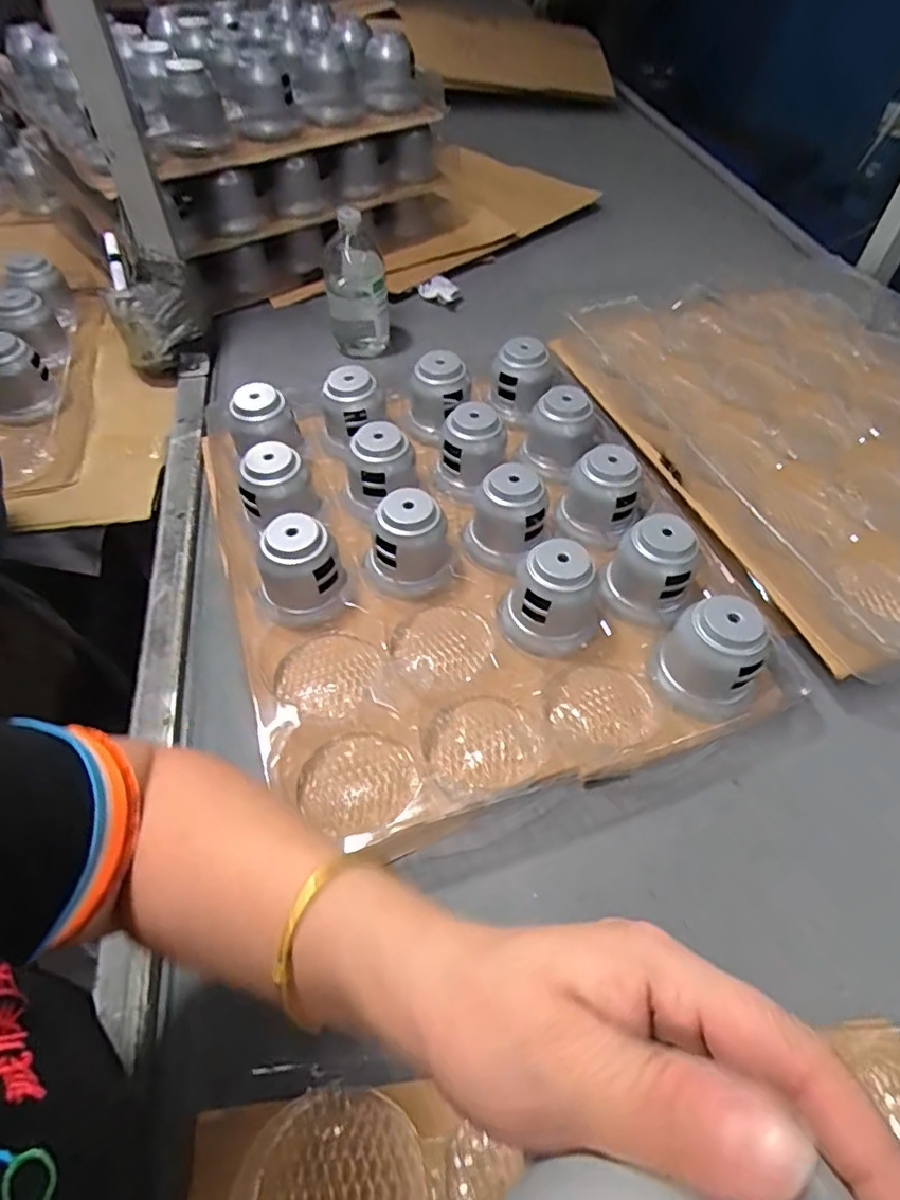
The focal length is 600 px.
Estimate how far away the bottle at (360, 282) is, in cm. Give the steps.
Edges: (346, 205), (364, 360)
True span ≈ 19.9 cm
Span in pixels = √((364 - 346)² + (360 - 205)²) = 156 px
Depth = focal length × true span / span in pixels = 600 × 19.9 / 156 = 76.5 cm
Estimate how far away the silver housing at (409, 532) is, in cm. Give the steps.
Edges: (409, 487), (409, 589)
True span ≈ 9.5 cm
Span in pixels = 589 - 487 = 102 px
Depth = focal length × true span / span in pixels = 600 × 9.5 / 102 = 55.9 cm
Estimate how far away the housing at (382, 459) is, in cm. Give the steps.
Edges: (374, 421), (374, 508)
True span ≈ 9.0 cm
Span in pixels = 508 - 421 = 87 px
Depth = focal length × true span / span in pixels = 600 × 9.0 / 87 = 62.1 cm
